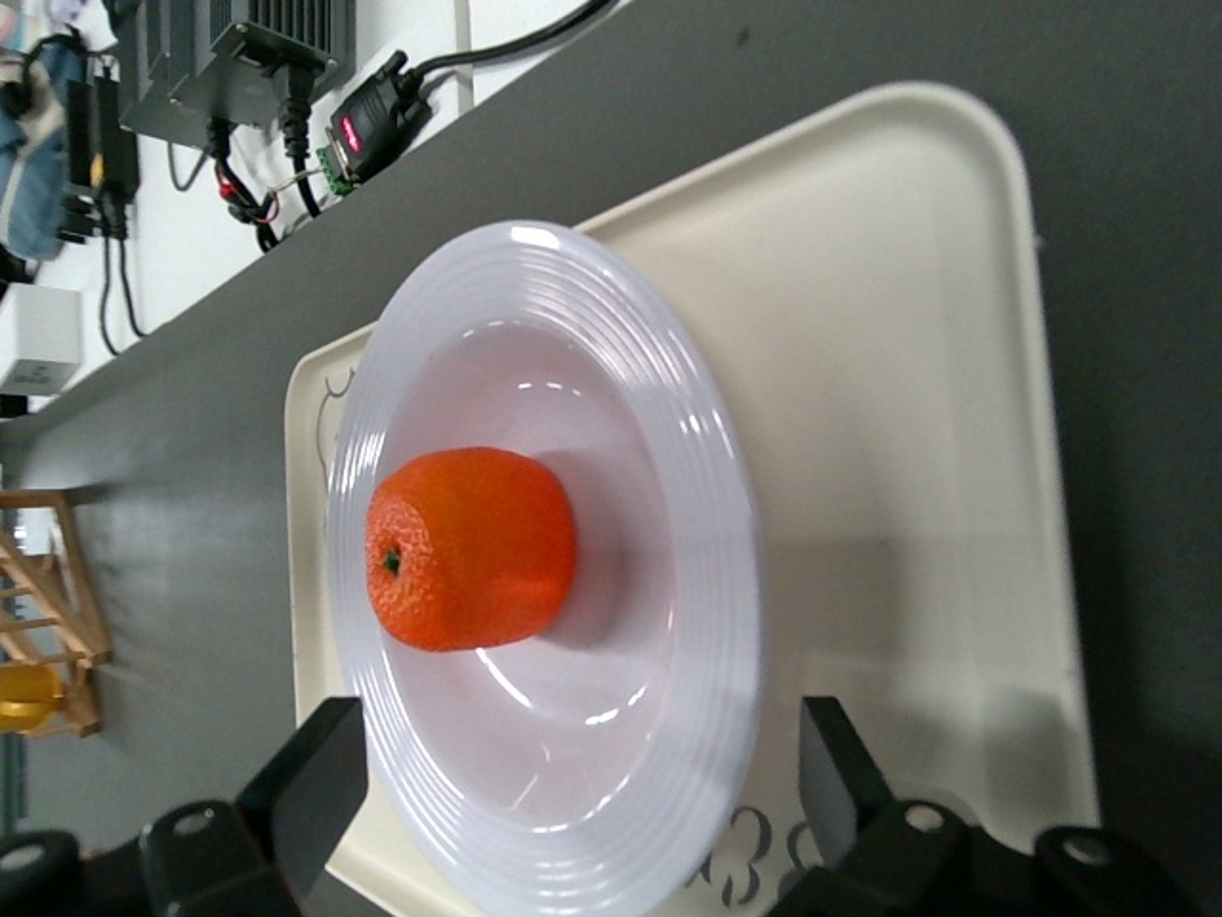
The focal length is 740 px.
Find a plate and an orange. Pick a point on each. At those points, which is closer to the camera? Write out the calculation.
Plate: pixel (562, 768), depth ≈ 25.2 cm
Orange: pixel (468, 530), depth ≈ 22.3 cm
Comparison: 22.3 < 25.2
Answer: orange
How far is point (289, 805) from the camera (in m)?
0.119
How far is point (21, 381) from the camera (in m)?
0.939
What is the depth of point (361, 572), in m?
0.320
